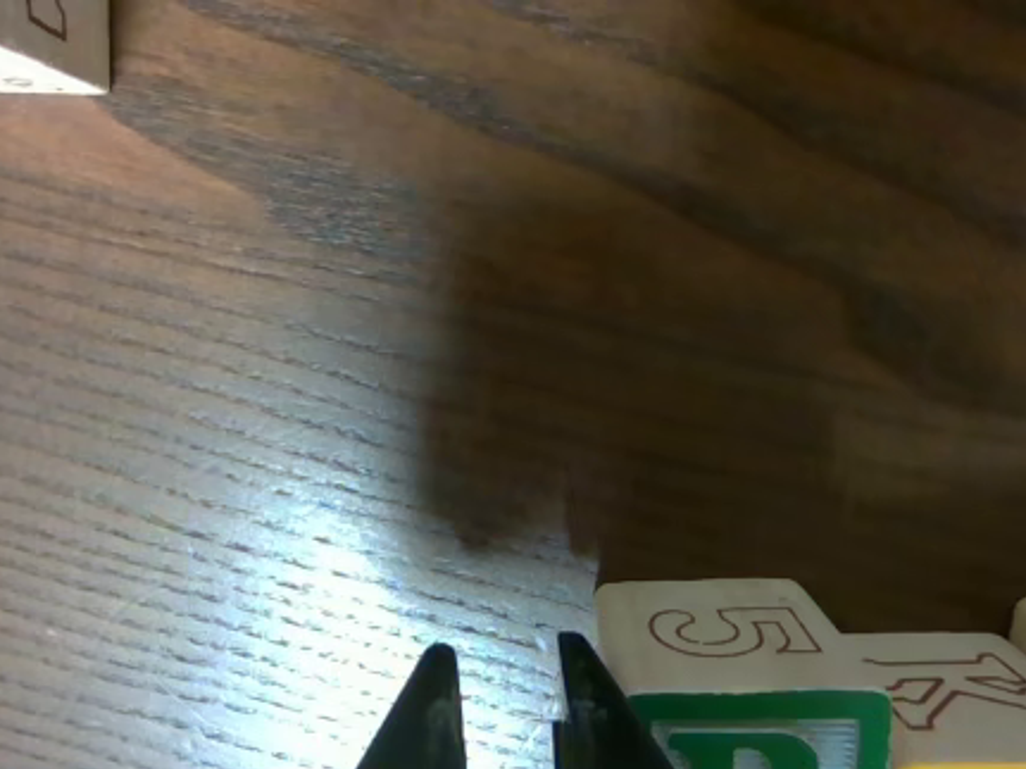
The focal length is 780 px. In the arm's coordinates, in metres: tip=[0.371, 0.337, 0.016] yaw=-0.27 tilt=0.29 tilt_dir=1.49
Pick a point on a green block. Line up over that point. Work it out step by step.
Green block: at (781, 753)
Going straight down, the gripper lands at: (492, 634)
Offset right in the picture ≈ 0.033 m
Offset up in the picture ≈ 0.001 m
Picture right, in the arm's axes = (cos(yaw), sin(yaw)) = (cos(-0.27), sin(-0.27)) = (0.964, -0.267)
Picture up, in the arm's axes = (-sin(yaw), cos(yaw)) = (0.267, 0.964)
Move = offset right × picture right + offset up × picture up = 0.033 × (0.964, -0.267) + 0.001 × (0.267, 0.964) = (0.032, -0.008) m
New position = tip + move = (0.371, 0.337) + (0.032, -0.008) = (0.403, 0.329) m
Distance to move = √(0.032² + (-0.008)²) = 0.033 m
Lined up before the move (within 0.02 m)? 0.033 ≥ 0.02, so no
